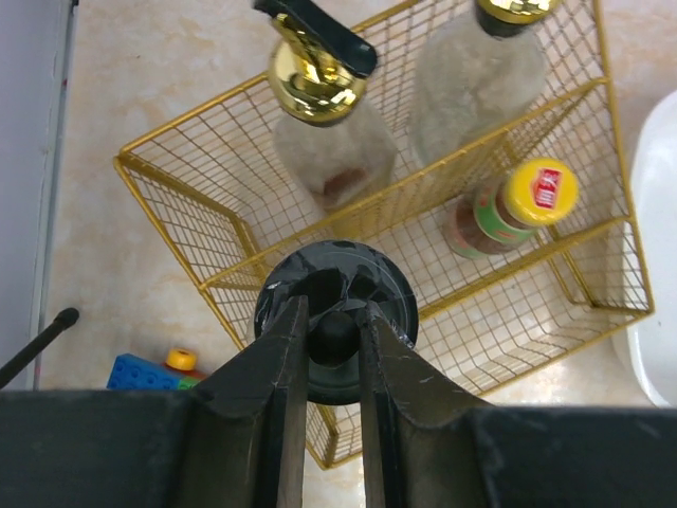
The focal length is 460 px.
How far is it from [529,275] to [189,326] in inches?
13.24

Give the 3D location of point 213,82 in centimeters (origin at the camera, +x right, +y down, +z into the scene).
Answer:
(-13.1, -17.9, 47.3)

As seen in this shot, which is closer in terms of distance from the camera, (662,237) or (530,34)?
(530,34)

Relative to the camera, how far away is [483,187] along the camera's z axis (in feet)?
0.905

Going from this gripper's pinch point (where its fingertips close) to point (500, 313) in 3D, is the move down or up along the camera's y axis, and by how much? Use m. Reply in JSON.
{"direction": "down", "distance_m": 0.038}

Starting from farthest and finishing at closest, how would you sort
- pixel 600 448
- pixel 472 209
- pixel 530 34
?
1. pixel 472 209
2. pixel 530 34
3. pixel 600 448

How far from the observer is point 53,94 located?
49.7cm

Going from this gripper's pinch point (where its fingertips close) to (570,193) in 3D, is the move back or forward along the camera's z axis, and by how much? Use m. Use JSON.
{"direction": "forward", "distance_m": 0.069}

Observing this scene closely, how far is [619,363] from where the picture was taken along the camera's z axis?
0.427 m

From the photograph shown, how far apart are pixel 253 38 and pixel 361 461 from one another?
439 mm

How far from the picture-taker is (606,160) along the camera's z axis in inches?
17.34

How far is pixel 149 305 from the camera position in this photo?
462mm

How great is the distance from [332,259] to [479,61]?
0.366ft

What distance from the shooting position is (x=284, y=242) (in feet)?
0.832

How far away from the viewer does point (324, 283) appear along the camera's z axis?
17.0 centimetres

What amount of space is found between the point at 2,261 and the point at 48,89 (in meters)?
0.196

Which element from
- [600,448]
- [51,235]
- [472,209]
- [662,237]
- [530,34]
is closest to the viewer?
[600,448]

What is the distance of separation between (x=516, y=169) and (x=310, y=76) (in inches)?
4.79

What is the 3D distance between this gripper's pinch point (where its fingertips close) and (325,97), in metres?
0.073

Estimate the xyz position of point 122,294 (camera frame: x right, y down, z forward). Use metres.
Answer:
(-0.223, 0.042, 0.465)

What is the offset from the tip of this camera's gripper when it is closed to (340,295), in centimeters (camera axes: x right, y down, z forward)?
(0.3, -0.4, 1.9)

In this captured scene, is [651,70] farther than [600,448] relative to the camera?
Yes

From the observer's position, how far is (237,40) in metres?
0.475

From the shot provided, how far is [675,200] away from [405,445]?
483 mm

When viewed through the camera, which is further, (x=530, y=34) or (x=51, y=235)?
(x=51, y=235)

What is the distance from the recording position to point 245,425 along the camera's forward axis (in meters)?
0.057

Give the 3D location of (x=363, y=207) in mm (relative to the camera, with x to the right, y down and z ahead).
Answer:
(14, -26, 261)
